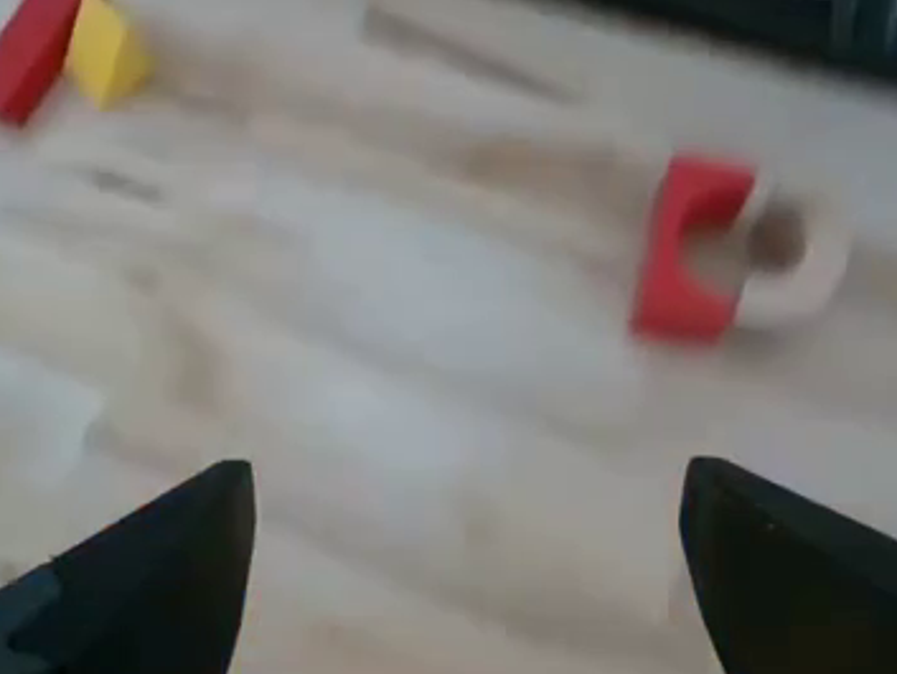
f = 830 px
Relative to the gripper's current aim, how far over and up or down is the small red block at (8, 85)? Roughly is fine. Answer: 18 cm to the left and 4 cm up should do it.
For alignment with the small yellow square block at (110, 62), how should the TCP move across and up or down in its own frame? Roughly is fine. Answer: Roughly 13 cm to the left and 5 cm up.
Report the distance the small yellow square block at (110, 62) lies ahead of the fingertips along the gripper's heading. Roughly is fine. Answer: That'd be 27 cm.
Distance from the jaw tips to the small red block at (8, 85) along the approach axis? Roughly is fine. Answer: Approx. 27 cm.
